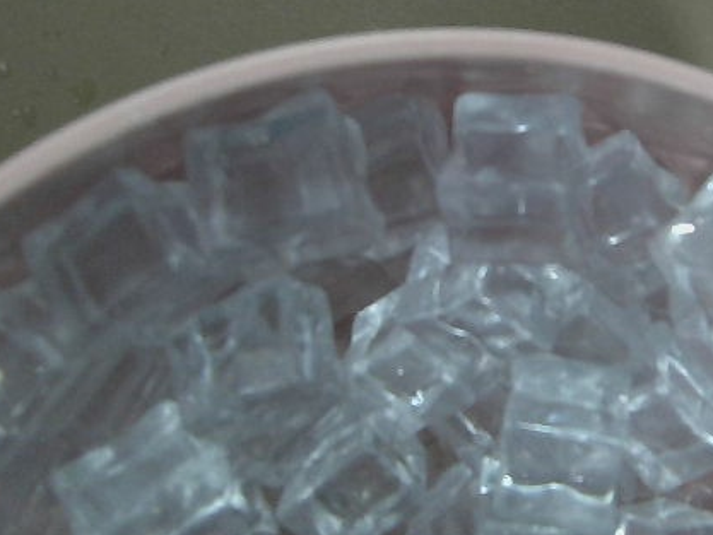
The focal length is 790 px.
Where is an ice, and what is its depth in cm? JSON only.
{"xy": [277, 178], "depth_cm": 12.3}
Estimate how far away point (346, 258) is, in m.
0.151
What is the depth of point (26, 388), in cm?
12.3
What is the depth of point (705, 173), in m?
0.141
